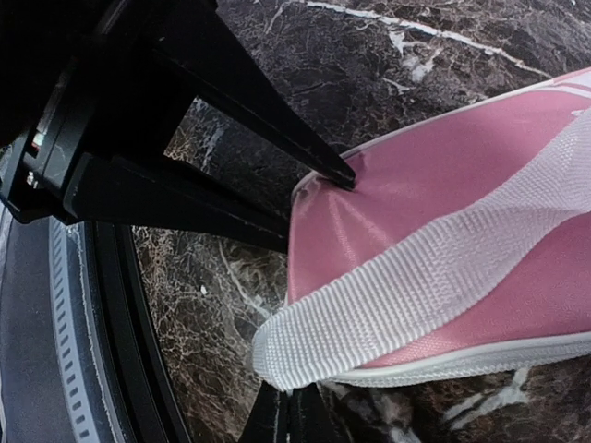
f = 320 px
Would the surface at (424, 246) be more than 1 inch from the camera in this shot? yes
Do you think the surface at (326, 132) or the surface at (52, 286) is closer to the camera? the surface at (326, 132)
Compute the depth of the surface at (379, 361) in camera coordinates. 3 inches
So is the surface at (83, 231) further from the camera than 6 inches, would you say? yes
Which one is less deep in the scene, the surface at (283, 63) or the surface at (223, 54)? the surface at (223, 54)
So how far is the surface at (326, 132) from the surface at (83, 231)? 8 inches
